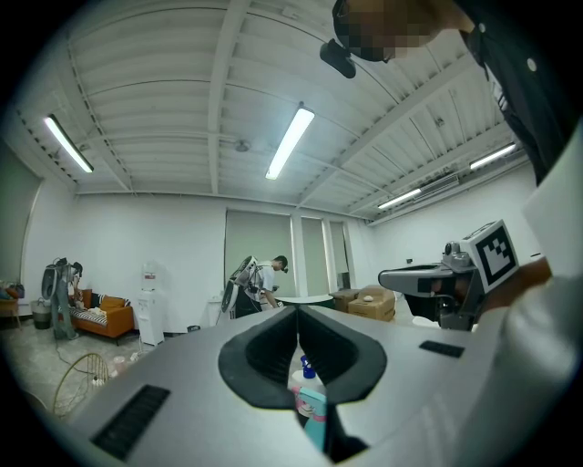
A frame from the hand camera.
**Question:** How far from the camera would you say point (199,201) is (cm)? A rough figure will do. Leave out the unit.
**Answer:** 246

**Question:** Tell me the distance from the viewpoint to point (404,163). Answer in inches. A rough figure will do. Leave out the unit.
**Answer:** 83

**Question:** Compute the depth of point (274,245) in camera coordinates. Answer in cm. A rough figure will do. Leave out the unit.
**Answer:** 307

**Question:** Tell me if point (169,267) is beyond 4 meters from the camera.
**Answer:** no

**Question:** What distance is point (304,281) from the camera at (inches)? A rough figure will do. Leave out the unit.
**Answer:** 120

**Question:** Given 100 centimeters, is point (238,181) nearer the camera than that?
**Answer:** no

